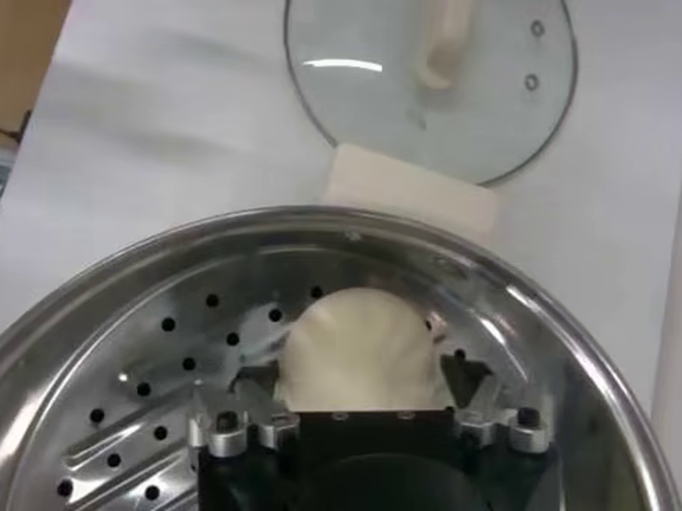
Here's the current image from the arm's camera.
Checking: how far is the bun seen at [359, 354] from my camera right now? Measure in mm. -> approx. 228 millimeters
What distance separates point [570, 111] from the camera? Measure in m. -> approx. 0.43 meters
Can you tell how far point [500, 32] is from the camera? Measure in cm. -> approx. 43 centimeters
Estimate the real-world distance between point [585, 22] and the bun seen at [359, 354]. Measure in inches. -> approx. 17 inches
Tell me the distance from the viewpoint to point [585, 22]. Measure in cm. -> approx. 45 centimeters
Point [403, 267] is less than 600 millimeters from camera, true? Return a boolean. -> true
